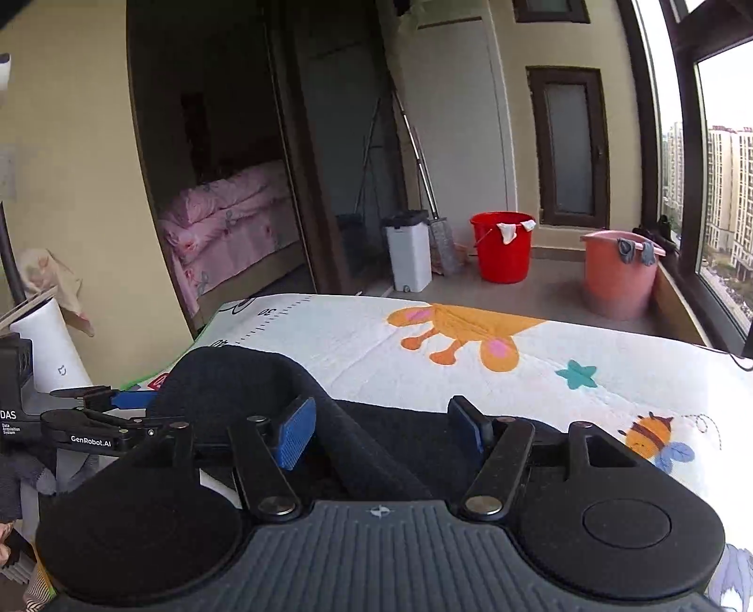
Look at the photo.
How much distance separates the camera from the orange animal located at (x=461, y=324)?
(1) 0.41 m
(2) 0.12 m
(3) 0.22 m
(1) 0.41 m
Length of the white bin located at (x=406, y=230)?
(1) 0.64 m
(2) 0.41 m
(2) 0.41 m
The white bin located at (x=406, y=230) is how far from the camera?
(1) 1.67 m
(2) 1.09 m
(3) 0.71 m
(1) 1.67 m
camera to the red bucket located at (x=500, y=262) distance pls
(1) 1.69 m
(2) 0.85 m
(1) 1.69 m
